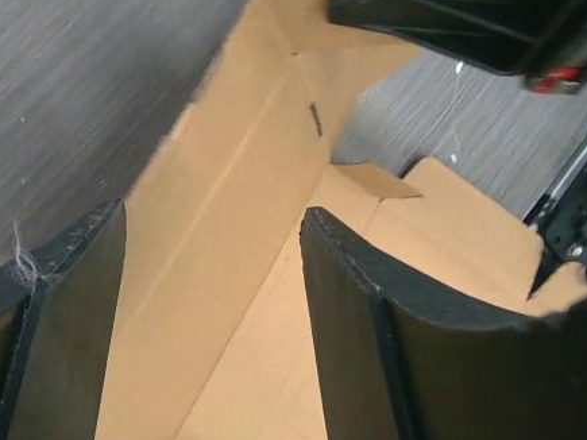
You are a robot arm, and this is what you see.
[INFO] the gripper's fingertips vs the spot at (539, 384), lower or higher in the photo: higher
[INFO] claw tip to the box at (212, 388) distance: 12.0 inches
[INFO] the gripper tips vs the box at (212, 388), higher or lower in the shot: higher
